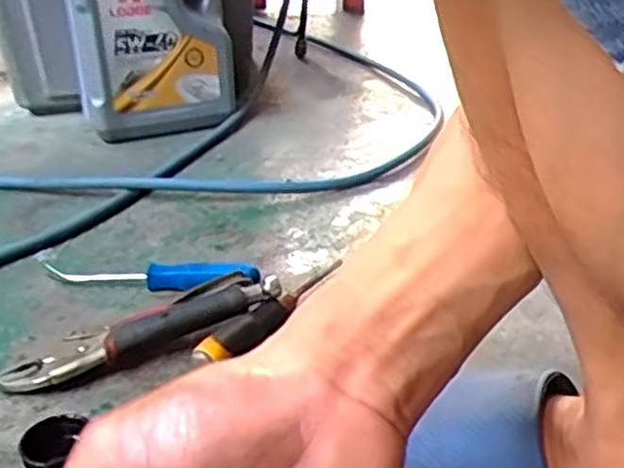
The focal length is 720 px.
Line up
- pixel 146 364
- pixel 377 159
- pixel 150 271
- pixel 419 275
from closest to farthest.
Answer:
pixel 419 275 < pixel 146 364 < pixel 150 271 < pixel 377 159

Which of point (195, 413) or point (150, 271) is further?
point (150, 271)

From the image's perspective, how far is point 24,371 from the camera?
547 millimetres

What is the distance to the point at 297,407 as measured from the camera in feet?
0.75

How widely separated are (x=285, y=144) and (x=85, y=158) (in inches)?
10.23

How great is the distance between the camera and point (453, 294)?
0.28m

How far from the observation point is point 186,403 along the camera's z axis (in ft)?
0.74

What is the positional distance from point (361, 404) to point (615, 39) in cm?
13.4

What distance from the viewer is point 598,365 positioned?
1.057ft

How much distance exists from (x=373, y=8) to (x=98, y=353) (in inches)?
79.30

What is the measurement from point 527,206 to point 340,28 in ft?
5.22

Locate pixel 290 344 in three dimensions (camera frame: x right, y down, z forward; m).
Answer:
(-0.007, 0.038, 0.251)

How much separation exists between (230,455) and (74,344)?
1.283 ft

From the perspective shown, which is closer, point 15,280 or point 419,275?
point 419,275

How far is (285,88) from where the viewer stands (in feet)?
4.00

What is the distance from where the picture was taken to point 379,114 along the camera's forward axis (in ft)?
3.67

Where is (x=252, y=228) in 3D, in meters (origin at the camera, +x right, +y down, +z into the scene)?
(-0.063, -0.005, 0.779)

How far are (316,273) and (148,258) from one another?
0.565ft

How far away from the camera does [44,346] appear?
58.8 centimetres

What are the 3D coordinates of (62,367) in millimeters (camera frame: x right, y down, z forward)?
(-181, 98, 544)

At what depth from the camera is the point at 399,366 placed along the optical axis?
25.4cm

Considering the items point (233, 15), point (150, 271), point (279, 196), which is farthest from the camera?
point (233, 15)
